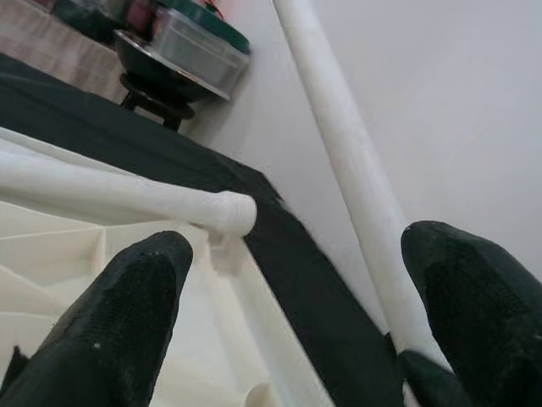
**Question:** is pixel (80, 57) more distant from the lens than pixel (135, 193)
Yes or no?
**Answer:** yes

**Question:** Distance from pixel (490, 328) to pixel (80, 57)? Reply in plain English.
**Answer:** About 136.9 centimetres apart.

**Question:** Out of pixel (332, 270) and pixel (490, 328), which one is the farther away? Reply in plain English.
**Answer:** That would be pixel (332, 270).

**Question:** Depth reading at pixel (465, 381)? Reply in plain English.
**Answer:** Looks like 7.3 centimetres.

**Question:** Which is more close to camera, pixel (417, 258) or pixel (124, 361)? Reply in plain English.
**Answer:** Pixel (124, 361) sits closer.

